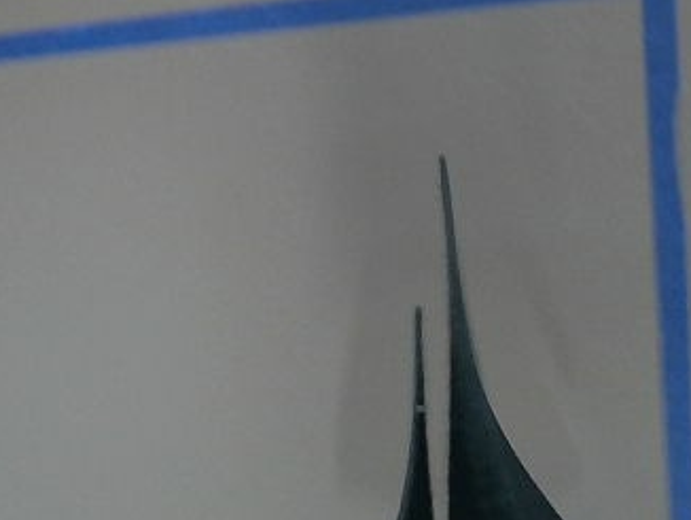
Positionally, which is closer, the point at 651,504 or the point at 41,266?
the point at 651,504

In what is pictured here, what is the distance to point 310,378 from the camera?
1.165ft

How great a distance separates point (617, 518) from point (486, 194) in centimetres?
12.0

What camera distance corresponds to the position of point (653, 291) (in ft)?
1.020

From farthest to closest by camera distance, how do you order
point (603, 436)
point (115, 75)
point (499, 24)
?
point (115, 75) → point (603, 436) → point (499, 24)

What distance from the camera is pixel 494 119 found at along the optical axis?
0.312m

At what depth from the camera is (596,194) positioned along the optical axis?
308 millimetres

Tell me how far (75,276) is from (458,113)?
0.162 m

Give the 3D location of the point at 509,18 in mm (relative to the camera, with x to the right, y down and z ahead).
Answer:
(51, -76, 303)

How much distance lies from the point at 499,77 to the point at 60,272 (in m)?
0.183

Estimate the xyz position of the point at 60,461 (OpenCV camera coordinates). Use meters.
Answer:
(-0.115, 0.081, 0.399)

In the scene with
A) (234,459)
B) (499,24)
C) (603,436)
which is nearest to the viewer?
(499,24)

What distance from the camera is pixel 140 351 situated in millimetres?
374

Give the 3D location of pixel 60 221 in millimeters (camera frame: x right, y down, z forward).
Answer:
(-108, -15, 371)

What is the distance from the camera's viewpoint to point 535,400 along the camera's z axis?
332 mm

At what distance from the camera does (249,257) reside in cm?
35.0

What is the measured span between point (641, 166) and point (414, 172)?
0.073m

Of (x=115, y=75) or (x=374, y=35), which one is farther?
(x=115, y=75)

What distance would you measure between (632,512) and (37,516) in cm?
23.9

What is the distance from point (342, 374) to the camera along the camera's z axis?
0.351 m

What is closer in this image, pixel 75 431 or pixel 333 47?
pixel 333 47

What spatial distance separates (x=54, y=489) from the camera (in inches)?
15.89

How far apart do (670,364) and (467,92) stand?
11.0 cm
